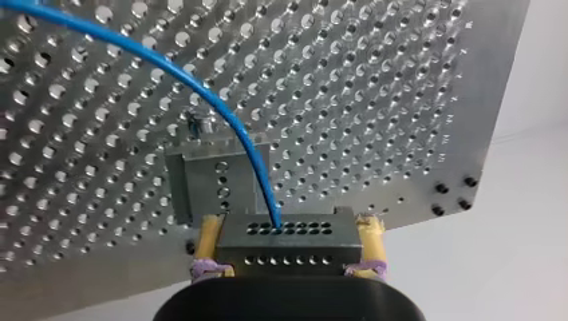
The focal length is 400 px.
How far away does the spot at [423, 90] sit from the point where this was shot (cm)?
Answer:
The depth is 32 cm.
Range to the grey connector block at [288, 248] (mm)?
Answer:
The depth is 110 mm.
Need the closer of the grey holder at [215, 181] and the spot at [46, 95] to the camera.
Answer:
Closer: the grey holder at [215, 181]
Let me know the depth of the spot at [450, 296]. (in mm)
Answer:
The spot at [450, 296] sits about 527 mm away.
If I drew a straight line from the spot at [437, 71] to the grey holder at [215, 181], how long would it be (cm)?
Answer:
roughly 22 cm
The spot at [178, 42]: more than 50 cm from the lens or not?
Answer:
No
